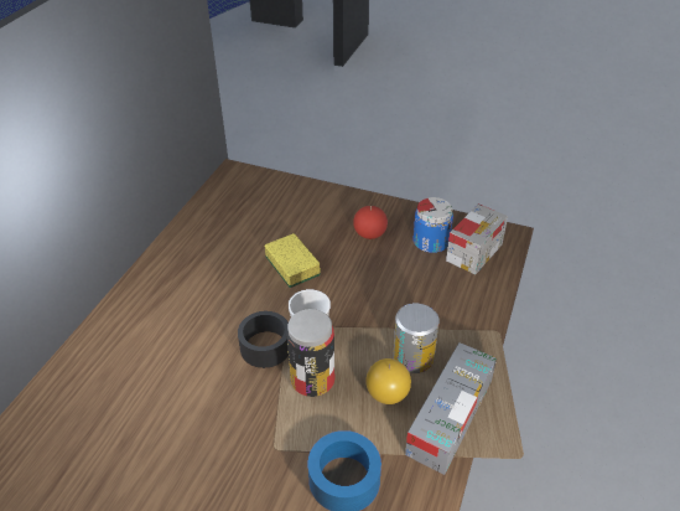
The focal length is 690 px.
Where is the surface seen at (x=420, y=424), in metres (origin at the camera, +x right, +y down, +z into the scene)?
(0.125, 0.263, 1.084)

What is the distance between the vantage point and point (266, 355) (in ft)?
4.01

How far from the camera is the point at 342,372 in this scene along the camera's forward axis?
1.24 meters

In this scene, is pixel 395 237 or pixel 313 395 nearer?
pixel 313 395

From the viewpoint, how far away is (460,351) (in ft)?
3.90

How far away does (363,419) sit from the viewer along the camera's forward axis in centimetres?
116.6

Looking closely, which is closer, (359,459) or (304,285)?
(359,459)

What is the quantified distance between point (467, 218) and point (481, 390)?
415 mm

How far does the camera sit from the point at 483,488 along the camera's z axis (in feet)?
6.24

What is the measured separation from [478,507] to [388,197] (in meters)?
0.88

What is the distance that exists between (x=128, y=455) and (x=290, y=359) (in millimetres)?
305

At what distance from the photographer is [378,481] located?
1048 mm

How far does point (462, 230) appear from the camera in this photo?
4.605ft

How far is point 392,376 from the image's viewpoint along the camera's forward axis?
1147 mm

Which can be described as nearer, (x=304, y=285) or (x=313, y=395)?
(x=313, y=395)

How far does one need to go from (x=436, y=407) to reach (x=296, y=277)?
0.42 metres

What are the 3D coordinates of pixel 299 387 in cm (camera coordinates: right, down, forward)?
(-7.1, 22.7, 118.6)
